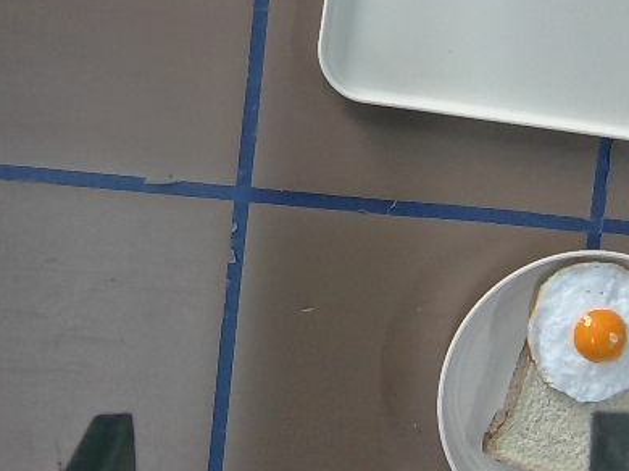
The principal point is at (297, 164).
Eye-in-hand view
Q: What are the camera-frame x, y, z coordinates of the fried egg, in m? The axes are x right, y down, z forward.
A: 0.190, 0.104, 0.478
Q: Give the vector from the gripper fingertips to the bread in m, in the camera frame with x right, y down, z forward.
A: 0.148, 0.122, 0.336
